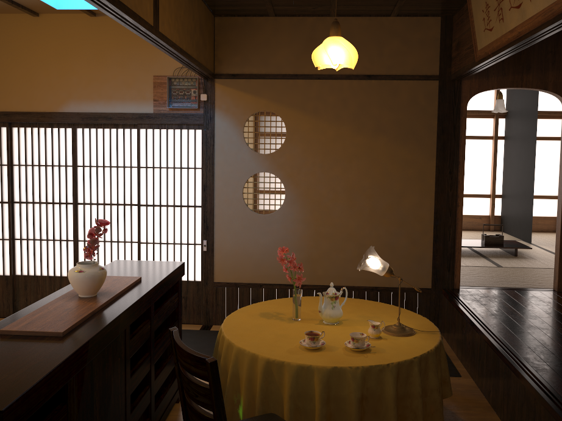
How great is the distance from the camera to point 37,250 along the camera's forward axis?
7697mm

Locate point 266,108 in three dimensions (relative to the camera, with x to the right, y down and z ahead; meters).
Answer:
(-0.14, -0.99, 5.21)

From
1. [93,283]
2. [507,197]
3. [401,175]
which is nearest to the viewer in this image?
[93,283]

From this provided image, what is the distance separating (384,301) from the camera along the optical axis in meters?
5.32

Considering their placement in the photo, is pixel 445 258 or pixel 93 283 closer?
pixel 93 283

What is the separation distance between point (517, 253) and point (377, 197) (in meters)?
2.86

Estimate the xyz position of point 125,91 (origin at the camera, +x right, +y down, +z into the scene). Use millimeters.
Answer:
(-1529, -1173, 5280)

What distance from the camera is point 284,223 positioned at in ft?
17.4

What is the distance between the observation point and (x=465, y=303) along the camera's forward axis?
4771mm

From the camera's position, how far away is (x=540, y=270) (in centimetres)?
619

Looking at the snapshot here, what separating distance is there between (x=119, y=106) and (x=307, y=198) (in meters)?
2.06

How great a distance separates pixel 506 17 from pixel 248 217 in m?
2.91

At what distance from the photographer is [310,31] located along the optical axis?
5103 mm

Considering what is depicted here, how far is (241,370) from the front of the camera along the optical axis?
2.92m

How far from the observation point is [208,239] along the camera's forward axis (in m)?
5.37

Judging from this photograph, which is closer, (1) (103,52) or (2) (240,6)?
(2) (240,6)

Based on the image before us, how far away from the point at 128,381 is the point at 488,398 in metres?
2.54

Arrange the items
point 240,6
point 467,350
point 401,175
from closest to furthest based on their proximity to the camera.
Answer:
point 467,350 → point 240,6 → point 401,175

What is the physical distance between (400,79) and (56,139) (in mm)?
4956

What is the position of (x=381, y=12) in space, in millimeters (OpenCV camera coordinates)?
(933, -1833, 4937)

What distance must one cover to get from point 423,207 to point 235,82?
218cm

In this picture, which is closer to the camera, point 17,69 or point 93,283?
point 93,283

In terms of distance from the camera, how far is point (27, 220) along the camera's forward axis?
18.2 ft
